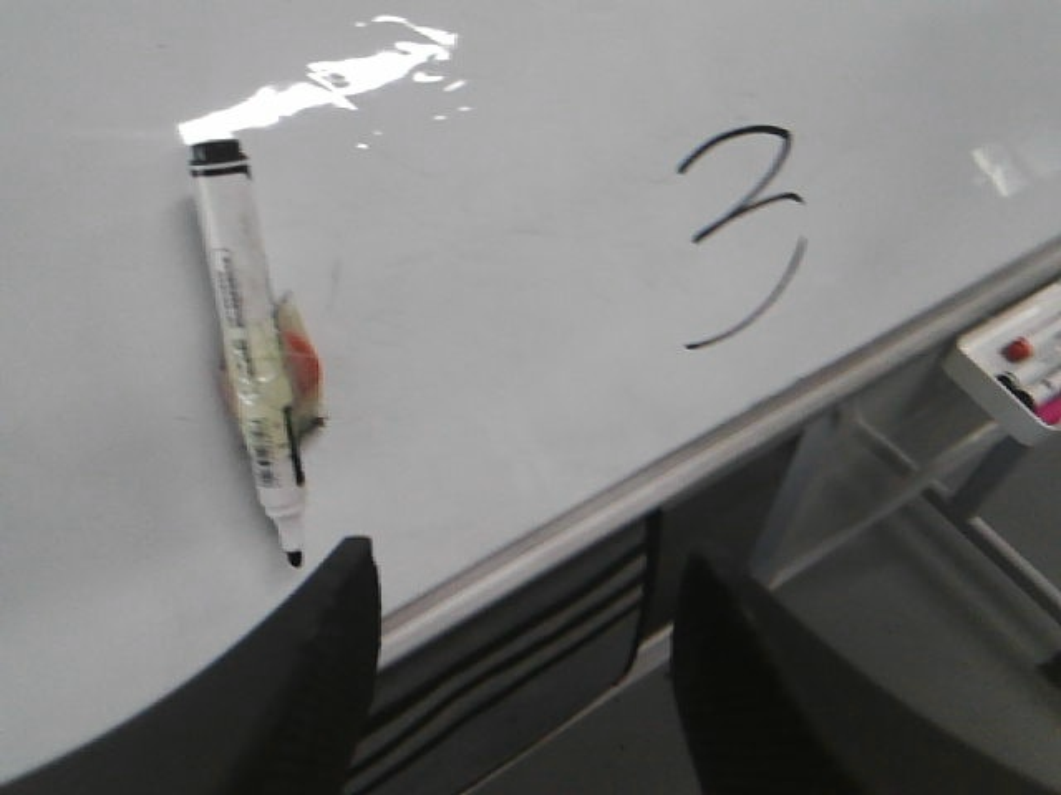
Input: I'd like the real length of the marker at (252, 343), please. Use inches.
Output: 5.4 in
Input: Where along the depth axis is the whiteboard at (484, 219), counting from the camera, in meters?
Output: 0.284 m
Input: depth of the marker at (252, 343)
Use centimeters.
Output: 23.9 cm
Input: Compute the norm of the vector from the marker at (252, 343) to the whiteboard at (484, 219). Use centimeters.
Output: 9.1 cm
